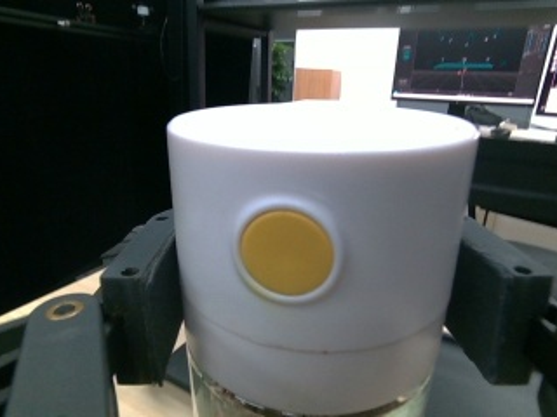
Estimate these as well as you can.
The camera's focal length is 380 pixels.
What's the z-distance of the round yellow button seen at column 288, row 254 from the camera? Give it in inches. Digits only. 2.3
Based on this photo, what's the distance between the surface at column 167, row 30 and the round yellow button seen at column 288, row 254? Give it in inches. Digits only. 67.9
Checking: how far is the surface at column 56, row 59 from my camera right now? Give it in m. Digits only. 1.222
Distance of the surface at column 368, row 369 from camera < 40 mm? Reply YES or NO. NO
